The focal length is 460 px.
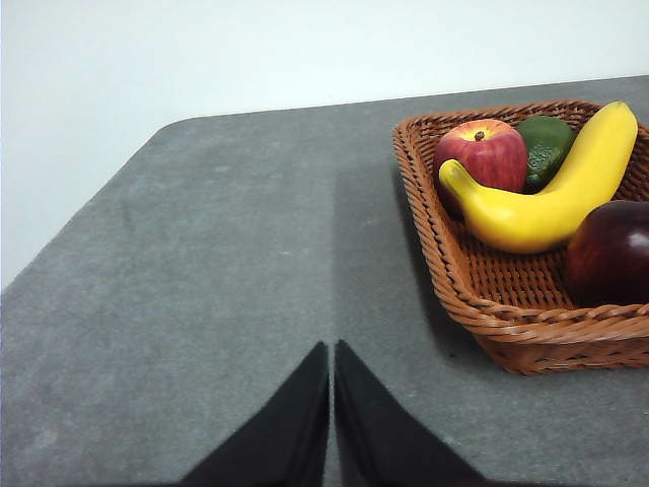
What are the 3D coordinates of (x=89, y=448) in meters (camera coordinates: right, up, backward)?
(-0.125, -0.106, -0.238)

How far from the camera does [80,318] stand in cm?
32.8

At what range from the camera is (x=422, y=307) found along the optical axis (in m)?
0.301

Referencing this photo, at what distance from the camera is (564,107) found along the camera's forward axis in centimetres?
41.9

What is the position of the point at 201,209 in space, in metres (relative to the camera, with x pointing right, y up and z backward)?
(-0.128, 0.034, -0.452)

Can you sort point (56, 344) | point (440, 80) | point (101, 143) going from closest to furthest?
point (56, 344) < point (440, 80) < point (101, 143)

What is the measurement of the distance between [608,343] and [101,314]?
12.42 inches

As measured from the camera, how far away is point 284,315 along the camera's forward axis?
310 millimetres

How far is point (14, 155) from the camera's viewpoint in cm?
74.2

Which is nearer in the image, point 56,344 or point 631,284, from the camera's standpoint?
point 631,284

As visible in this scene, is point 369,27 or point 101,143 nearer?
point 369,27

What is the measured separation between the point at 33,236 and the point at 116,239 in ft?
1.694

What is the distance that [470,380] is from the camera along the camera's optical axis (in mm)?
250

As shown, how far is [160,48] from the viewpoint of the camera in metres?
0.662

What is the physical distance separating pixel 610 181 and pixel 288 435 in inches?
12.56

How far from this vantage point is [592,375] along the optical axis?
246mm

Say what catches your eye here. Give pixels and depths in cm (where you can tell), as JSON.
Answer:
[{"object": "bare counter", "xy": [224, 264], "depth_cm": 36.7}, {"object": "banana", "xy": [553, 194], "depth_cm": 30.9}, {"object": "plum", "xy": [610, 253], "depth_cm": 24.5}, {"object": "wicker basket", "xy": [477, 294]}]

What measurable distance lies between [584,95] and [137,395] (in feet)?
2.123
